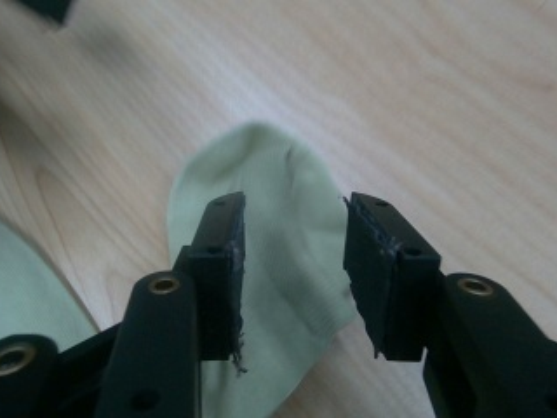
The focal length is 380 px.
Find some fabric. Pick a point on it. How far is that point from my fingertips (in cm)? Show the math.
Where the fingertips would meet: at (288, 230), depth ≈ 11.2 cm
Fabric: at (255, 162), depth ≈ 16.4 cm
Ahead = object depth - fingertip depth = 16.4 - 11.2 = 5.2 cm
Right of the fingertips ≈ -1.0 cm
Down from the fingertips ≈ -2.6 cm
Total distance = sqrt(ahead^2 + right^2 + down^2) = sqrt(5.2^2 + (-1.0)^2 + (-2.6)^2) = 5.9 cm
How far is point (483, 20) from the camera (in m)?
0.21
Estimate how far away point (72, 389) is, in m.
0.06
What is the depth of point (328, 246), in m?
0.13
